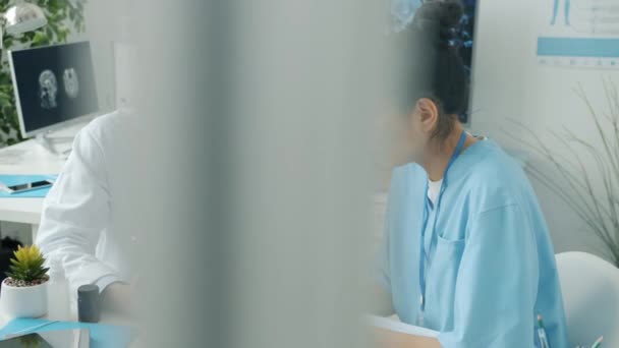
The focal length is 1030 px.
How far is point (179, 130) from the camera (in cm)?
94.5
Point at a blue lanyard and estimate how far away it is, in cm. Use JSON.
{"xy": [434, 227], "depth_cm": 216.3}
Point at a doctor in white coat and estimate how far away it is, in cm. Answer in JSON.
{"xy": [91, 212], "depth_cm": 243.4}
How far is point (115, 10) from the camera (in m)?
0.944
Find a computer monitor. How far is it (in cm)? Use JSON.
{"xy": [53, 87], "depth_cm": 366.1}
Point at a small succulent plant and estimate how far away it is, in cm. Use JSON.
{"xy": [26, 268], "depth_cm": 215.1}
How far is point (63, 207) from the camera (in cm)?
248.1
